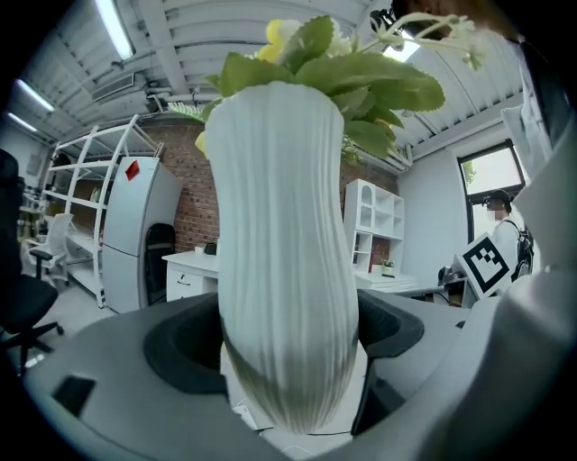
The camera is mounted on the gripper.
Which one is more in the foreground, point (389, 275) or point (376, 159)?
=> point (389, 275)
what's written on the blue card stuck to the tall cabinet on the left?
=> the thing stuck on that cabinet is red, not blue, and i can't make out any writing on it.
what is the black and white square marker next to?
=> it's next to the person with the backpack on the right.
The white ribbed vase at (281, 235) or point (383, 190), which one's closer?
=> the white ribbed vase at (281, 235)
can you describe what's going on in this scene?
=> a gripper is up close to a white ribbed vase with green leaves and some flowers in it. behind it is a bright room with a brick wall, white shelves, desks and office chairs. someone wearing a backpack is over on the right near a window.
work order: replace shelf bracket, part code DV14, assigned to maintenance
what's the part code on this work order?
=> DV14
